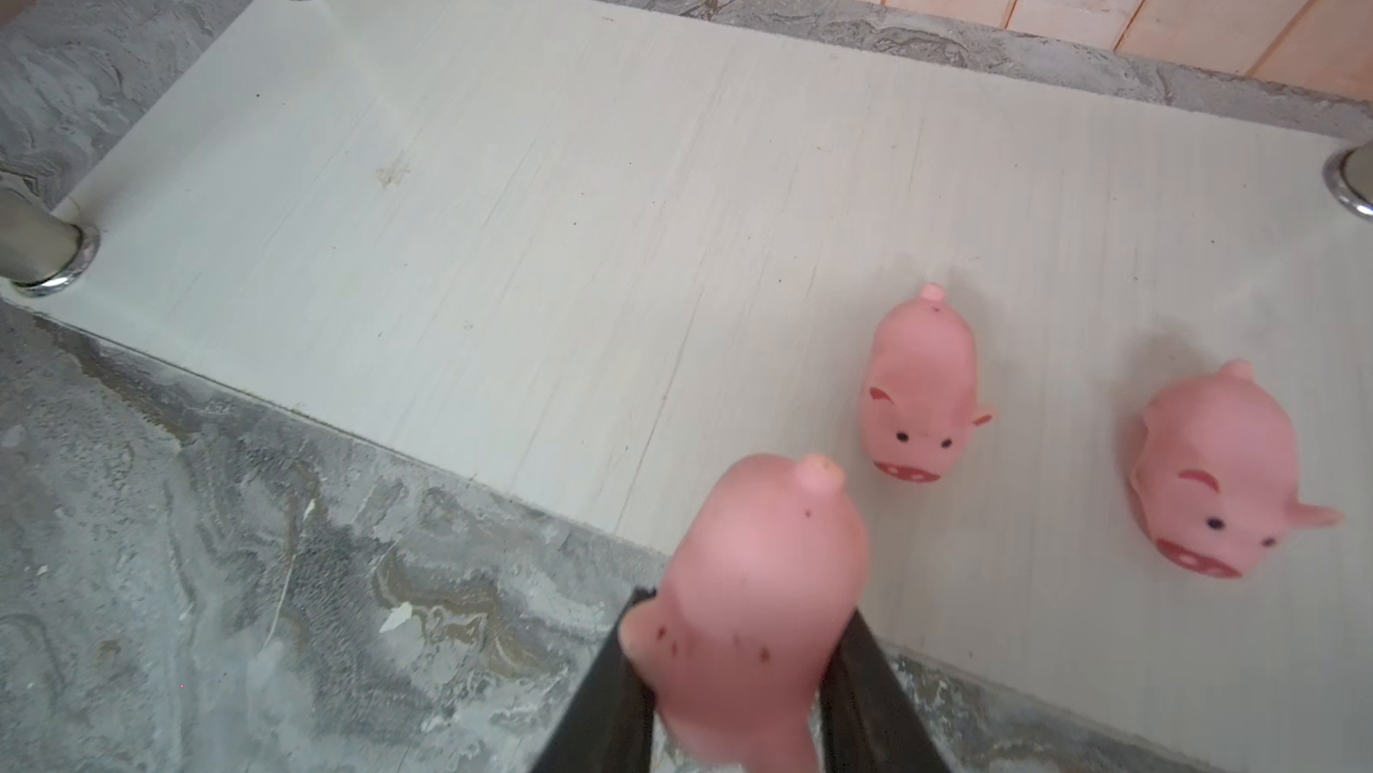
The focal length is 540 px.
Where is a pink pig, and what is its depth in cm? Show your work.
Location: (729, 642)
Edge pixels: (659, 591), (840, 634)
Size in pixels = sqrt((840 - 659)^2 + (634 - 591)^2) = 186 px
Physical size ≈ 2.6 cm
Distance from the camera = focal length * physical size / size in pixels = 540 * 2.6 / 186 = 7.5 cm
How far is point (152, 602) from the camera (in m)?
0.222
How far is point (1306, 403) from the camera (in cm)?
16.2
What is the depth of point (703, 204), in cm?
20.7
